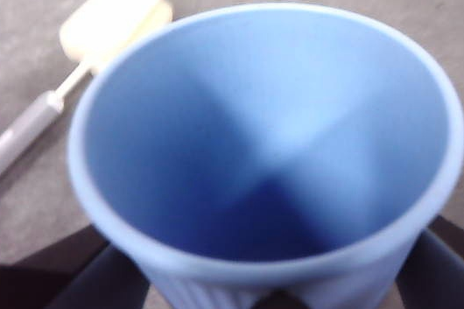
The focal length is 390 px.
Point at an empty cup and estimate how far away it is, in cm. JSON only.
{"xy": [268, 151], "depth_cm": 13.5}
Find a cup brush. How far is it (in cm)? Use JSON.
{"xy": [101, 38], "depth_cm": 27.3}
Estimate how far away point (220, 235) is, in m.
0.142
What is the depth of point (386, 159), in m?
0.103
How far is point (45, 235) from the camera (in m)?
0.219
